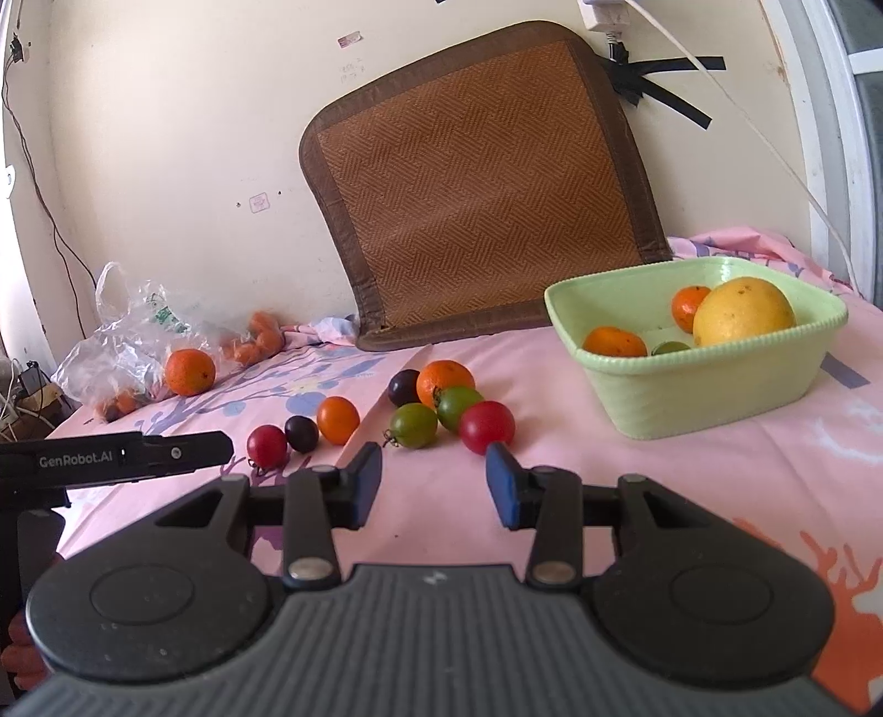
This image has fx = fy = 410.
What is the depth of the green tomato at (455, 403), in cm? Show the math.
Real size ≈ 2.6 cm
Edge pixels: (441, 423), (468, 387)
Size in pixels = √((468 - 441)² + (423 - 387)²) = 45 px
Distance = focal length · real size / size in pixels = 410 · 2.6 / 45 = 23.7 cm
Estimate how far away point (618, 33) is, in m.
0.33
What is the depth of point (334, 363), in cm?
44.4
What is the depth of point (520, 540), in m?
0.15
